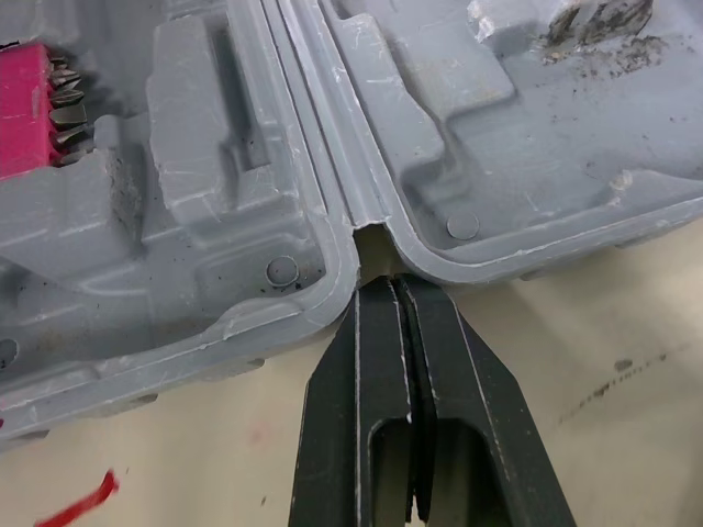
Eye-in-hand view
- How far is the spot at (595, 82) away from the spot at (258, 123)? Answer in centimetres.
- Approximately 9.4 cm
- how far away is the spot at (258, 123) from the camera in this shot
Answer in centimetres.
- Approximately 10.6 cm
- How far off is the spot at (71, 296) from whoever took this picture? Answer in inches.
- Approximately 4.3 in
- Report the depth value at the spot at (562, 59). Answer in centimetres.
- Approximately 12.2 cm
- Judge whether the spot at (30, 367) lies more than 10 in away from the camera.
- No
